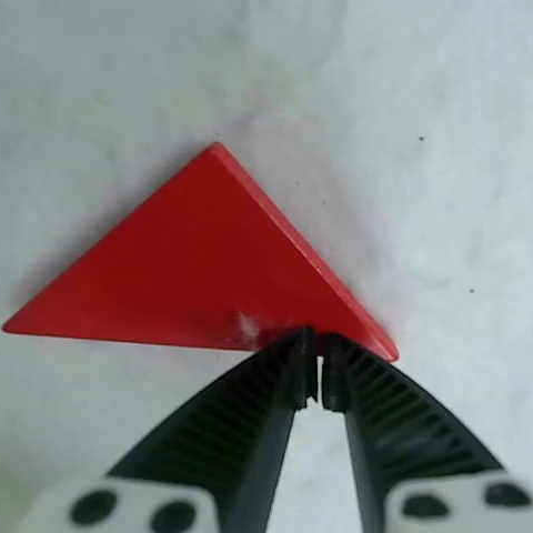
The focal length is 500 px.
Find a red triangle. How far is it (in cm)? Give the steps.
Location: (198, 273)
Edges: (200, 346), (214, 144)
Span in the image = √((214 − 200)² + (346 − 144)²) = 202 px
Actual span ≈ 4.8 cm
Distance = focal length × actual span ÷ span in the image = 500 × 4.8 ÷ 202 = 11.9 cm
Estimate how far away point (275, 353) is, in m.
0.112
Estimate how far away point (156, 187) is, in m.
0.117
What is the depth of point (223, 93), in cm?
11.1
